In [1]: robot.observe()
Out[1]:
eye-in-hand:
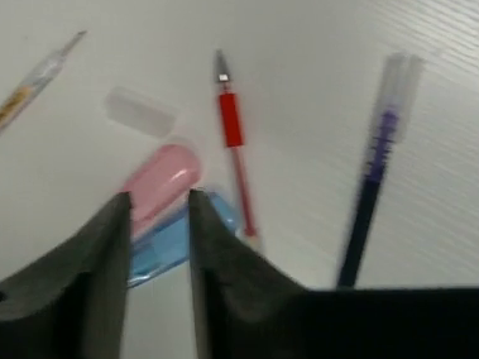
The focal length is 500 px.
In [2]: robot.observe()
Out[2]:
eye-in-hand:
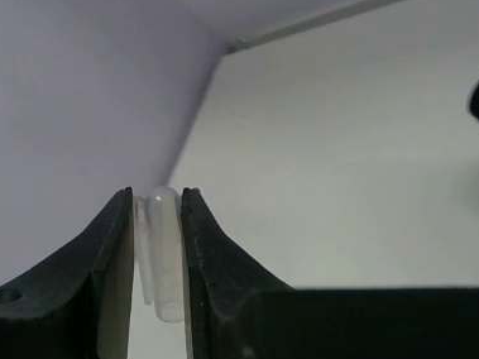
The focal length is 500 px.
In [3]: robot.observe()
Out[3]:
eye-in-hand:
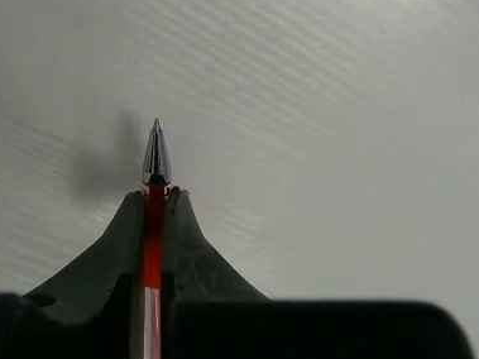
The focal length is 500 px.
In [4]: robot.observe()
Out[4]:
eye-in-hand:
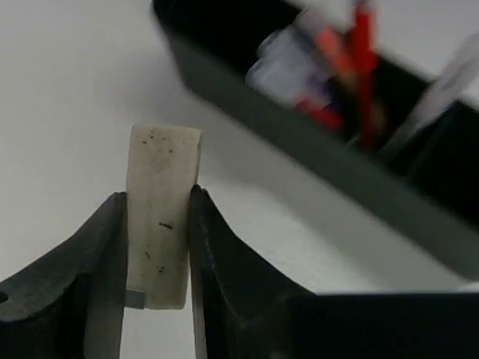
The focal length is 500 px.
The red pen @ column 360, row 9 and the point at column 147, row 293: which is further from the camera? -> the red pen @ column 360, row 9
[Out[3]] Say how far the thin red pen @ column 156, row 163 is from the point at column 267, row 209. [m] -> roughly 0.050 m
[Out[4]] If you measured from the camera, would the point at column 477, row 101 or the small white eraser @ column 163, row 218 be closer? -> the small white eraser @ column 163, row 218
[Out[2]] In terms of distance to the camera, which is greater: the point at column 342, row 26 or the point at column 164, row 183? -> the point at column 164, row 183
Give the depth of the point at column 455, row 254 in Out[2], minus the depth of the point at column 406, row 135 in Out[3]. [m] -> 0.241 m
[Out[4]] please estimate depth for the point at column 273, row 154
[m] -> roughly 0.340 m
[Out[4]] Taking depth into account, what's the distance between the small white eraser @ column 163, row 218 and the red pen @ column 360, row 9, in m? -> roughly 0.140 m
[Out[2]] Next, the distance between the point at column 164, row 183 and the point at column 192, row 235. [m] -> roughly 0.680 m
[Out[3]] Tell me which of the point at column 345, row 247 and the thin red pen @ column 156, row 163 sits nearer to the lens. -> the thin red pen @ column 156, row 163
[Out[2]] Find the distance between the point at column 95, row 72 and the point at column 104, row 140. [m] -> roughly 0.101 m
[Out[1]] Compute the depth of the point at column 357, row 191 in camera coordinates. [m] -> roughly 0.271 m
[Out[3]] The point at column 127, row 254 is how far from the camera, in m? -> roughly 0.097 m
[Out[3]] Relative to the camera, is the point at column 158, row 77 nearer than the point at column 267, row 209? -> yes
